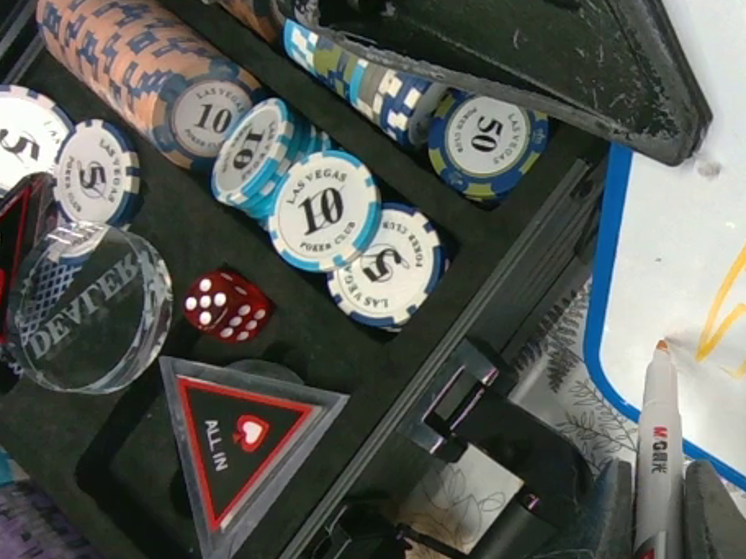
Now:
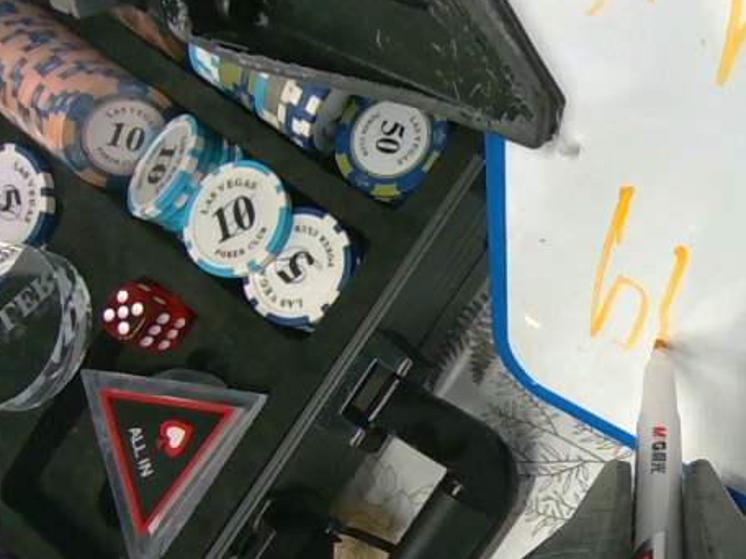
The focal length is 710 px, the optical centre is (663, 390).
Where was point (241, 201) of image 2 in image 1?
[329, 193]
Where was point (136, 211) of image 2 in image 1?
[221, 196]
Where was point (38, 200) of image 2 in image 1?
[123, 179]
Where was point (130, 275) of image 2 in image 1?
[211, 262]
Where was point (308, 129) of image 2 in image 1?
[404, 123]
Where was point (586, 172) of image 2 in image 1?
[724, 194]
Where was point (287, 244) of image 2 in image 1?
[374, 240]
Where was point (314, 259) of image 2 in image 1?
[402, 257]
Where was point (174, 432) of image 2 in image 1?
[250, 427]
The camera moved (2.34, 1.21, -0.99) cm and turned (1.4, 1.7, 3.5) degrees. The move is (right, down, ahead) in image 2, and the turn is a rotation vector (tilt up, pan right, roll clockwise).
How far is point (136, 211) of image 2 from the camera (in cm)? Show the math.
Match in image 1: (221, 196)
Lens distortion: too large to triangulate
Estimated depth ≈ 24.1 cm
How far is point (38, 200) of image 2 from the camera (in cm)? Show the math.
Match in image 1: (123, 179)
Lens distortion: too large to triangulate
Estimated depth ≈ 24.6 cm
